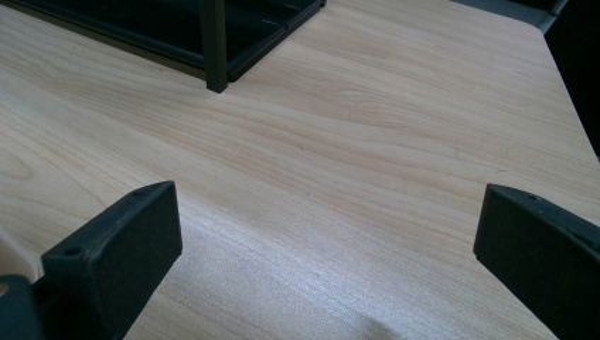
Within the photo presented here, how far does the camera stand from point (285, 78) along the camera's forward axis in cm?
29.7

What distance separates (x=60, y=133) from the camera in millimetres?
211

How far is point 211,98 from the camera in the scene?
0.26 m

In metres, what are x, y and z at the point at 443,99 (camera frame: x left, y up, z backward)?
(-0.146, 0.071, -0.310)

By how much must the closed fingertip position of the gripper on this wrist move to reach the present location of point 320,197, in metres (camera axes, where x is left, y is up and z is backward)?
(-0.005, -0.012, -0.090)

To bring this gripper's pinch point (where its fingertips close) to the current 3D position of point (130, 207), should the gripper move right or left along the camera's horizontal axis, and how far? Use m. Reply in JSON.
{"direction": "left", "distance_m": 0.049}

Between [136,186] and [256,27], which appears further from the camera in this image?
[256,27]

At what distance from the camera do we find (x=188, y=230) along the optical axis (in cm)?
17.3

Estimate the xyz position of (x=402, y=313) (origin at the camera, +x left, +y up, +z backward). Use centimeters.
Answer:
(-5.2, -7.3, -15.6)

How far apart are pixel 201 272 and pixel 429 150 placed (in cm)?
19.4

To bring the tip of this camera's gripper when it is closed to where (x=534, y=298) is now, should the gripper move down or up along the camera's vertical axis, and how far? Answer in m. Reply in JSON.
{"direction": "down", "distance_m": 0.027}

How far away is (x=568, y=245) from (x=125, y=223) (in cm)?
9.9

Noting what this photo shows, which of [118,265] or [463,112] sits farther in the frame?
[463,112]

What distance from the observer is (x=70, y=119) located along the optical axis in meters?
0.22

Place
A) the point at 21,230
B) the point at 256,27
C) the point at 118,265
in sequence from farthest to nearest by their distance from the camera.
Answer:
the point at 256,27
the point at 21,230
the point at 118,265

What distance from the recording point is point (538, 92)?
347 millimetres

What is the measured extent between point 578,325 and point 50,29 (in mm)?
428

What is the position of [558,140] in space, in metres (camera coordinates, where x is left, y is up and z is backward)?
(-0.241, 0.027, -0.285)

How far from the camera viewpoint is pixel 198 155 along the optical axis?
214 millimetres

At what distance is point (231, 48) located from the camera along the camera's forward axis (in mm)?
293

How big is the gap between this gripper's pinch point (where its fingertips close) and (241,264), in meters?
0.08

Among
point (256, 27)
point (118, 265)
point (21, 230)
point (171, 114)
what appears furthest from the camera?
point (256, 27)

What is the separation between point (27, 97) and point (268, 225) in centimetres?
21.6

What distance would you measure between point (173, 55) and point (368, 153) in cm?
19.6

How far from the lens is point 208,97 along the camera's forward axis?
0.26 meters

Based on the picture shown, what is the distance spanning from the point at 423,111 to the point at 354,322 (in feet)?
0.69
